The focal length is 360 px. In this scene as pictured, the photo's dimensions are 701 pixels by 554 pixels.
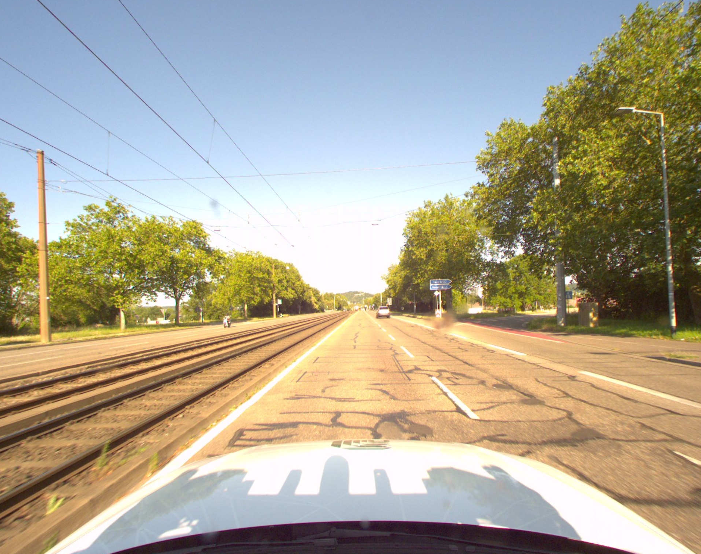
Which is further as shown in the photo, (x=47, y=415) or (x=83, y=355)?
(x=83, y=355)

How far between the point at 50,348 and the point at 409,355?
2036 centimetres

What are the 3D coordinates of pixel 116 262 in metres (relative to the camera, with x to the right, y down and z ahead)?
(-23.20, -1.38, 36.05)

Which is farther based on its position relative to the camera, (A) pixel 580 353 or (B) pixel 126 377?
(A) pixel 580 353

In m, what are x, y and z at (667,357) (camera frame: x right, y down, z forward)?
(8.46, 2.11, 9.21)

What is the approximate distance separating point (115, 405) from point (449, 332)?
17.2 m

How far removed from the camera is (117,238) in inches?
1284

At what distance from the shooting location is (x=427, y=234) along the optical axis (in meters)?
47.6

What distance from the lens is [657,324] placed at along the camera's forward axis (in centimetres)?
1814

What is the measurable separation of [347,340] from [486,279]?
135 feet

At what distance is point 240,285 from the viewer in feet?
227

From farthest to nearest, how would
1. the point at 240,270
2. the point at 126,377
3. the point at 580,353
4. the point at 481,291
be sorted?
1. the point at 240,270
2. the point at 481,291
3. the point at 580,353
4. the point at 126,377

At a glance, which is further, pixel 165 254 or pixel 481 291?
pixel 481 291

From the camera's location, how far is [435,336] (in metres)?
18.0

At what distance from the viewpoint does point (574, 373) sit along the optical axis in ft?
25.0

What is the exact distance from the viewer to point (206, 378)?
897 cm

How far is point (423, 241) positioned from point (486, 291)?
14.7m

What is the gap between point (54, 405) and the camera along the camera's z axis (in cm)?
602

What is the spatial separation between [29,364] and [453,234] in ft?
140

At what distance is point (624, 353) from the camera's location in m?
10.7

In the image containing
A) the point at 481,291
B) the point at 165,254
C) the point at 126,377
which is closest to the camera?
the point at 126,377

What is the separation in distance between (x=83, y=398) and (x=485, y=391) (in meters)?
7.37

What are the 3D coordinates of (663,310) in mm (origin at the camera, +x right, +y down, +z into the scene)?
(22506, 2416, 25104)
